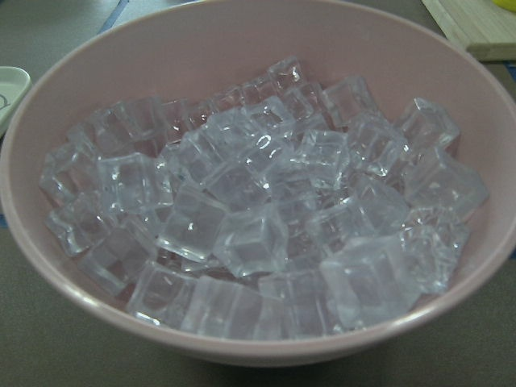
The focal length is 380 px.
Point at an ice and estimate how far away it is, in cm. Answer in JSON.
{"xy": [251, 241], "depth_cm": 15.4}
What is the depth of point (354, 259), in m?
0.127
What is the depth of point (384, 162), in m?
0.189
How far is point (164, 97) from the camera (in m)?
0.214
